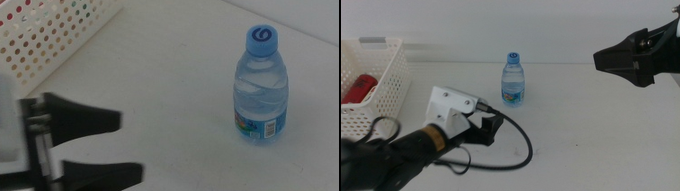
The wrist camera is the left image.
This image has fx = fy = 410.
Q1. Estimate the bottle at column 262, row 89's real width, not how big it looks in the image.
A1. 2.3 inches

